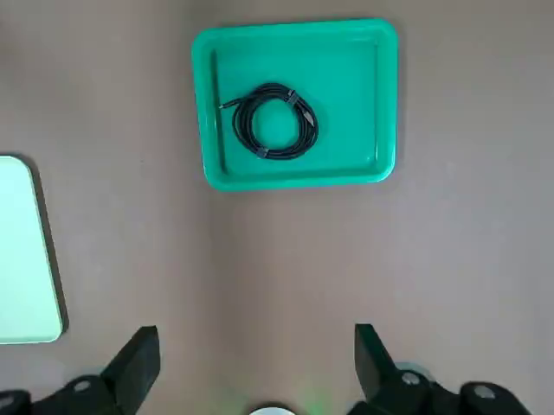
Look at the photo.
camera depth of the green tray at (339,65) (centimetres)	56.8
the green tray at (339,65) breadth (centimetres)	33.5
